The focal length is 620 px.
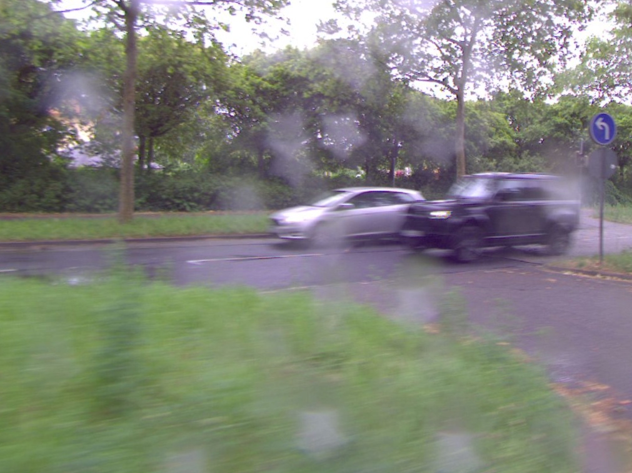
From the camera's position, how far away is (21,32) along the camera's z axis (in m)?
21.0

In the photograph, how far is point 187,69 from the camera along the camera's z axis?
23.5 metres

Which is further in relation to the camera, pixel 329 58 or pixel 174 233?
pixel 329 58

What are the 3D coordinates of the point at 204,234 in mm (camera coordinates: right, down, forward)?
(-2900, -82, 16795)

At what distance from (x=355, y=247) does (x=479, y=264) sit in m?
3.46

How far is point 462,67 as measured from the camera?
73.6ft

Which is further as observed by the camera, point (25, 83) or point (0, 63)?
point (0, 63)

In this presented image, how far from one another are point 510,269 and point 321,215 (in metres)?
5.67

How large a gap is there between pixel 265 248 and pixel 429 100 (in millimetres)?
17121

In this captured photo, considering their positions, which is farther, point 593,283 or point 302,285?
point 593,283

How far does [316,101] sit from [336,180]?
5987mm

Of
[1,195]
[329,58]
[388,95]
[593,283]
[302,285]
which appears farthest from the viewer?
[388,95]

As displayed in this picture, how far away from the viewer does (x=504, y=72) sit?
1013 inches

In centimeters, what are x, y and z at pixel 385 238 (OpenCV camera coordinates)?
(188, 4, 1636)

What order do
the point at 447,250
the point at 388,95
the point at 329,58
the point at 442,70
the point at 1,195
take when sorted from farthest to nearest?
the point at 388,95
the point at 442,70
the point at 1,195
the point at 329,58
the point at 447,250

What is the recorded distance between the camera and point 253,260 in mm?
12022

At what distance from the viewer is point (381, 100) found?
26950mm

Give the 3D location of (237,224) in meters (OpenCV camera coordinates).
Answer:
(-2.14, -0.33, 17.54)

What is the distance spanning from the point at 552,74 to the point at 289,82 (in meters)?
13.2

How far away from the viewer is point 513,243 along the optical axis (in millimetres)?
15316

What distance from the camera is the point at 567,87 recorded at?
1219 inches

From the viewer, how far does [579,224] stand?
14.8 m

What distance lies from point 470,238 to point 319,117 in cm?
1234
